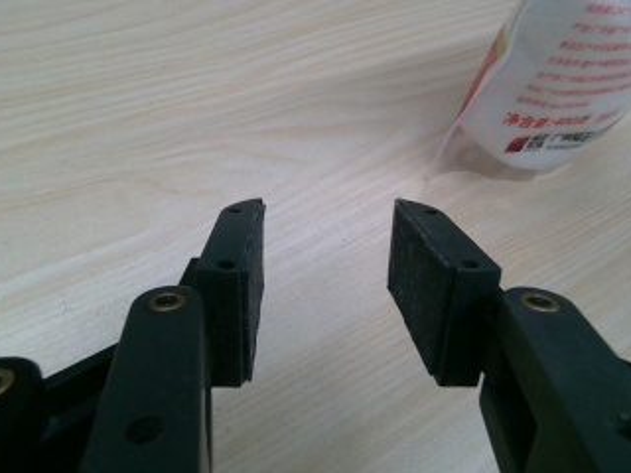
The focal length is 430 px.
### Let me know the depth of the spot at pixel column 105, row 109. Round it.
18 cm

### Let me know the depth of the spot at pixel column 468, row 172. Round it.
20 cm

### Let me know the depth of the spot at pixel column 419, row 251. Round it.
9 cm

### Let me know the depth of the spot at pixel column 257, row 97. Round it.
20 cm

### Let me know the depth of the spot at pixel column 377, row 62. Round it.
24 cm

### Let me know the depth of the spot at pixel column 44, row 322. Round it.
13 cm

